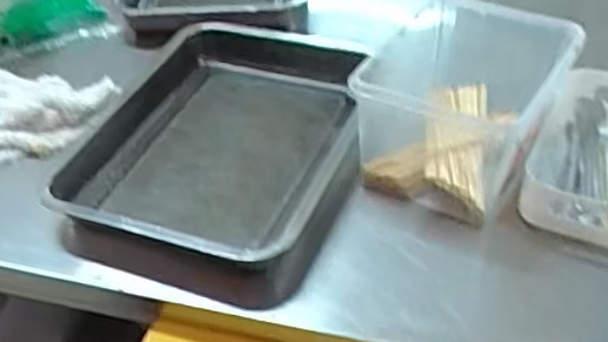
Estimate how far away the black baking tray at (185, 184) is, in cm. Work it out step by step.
Opposite edges: (47, 184), (355, 184)
Actual span ≈ 32.8 cm
Apparent span = 355 − 47 = 308 px
Focal length ≈ 710 px
Distance = focal length × actual span ÷ apparent span = 710 × 32.8 ÷ 308 = 75.6 cm
